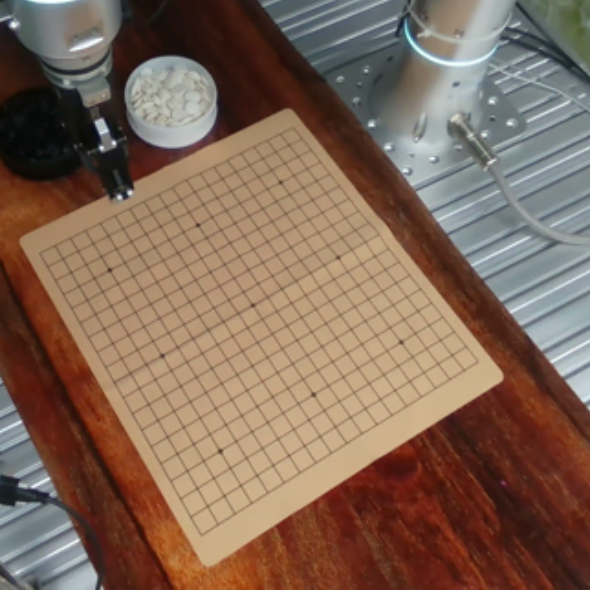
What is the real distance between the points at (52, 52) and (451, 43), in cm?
53.5
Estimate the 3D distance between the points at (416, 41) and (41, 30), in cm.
54.8
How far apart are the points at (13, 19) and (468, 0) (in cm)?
53.7
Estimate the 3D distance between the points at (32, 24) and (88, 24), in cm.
4.7
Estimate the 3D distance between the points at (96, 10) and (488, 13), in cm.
51.5
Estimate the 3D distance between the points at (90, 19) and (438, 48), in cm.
51.8
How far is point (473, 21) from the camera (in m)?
1.007
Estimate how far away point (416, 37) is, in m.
1.076
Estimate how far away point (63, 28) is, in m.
0.706
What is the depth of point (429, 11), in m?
1.028
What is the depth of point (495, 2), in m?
0.985
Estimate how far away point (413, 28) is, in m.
1.076
